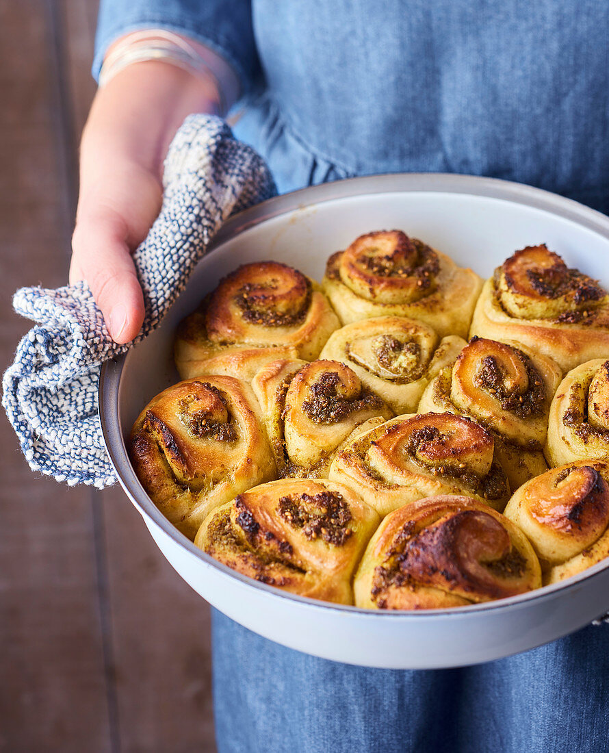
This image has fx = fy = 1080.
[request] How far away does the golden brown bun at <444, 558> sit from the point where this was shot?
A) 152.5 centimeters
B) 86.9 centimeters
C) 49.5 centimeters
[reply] C) 49.5 centimeters
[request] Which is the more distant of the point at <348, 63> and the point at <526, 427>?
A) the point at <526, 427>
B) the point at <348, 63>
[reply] B) the point at <348, 63>
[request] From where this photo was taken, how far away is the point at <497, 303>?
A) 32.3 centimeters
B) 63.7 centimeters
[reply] B) 63.7 centimeters
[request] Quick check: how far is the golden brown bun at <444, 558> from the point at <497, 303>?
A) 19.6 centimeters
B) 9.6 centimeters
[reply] A) 19.6 centimeters
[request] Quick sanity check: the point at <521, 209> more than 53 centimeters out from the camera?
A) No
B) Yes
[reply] B) Yes
